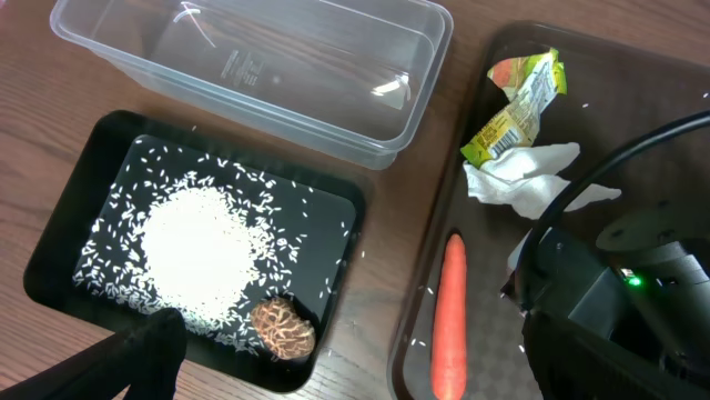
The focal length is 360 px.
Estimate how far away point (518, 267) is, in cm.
24.0
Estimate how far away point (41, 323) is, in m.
0.347
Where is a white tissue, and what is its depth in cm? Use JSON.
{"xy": [516, 179], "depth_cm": 32.7}
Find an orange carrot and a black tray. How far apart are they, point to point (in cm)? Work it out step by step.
Orange carrot: pixel (449, 317), depth: about 31.5 cm
Black tray: pixel (280, 377), depth: about 32.0 cm
Difference in the image plane: about 16.0 cm
Depth difference = 32.0 - 31.5 = 0.5 cm
Straight-line distance = sqrt(difference in the image plane^2 + depth difference^2) = sqrt(16.0^2 + 0.5^2) = 16.0 cm
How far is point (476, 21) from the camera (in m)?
0.395
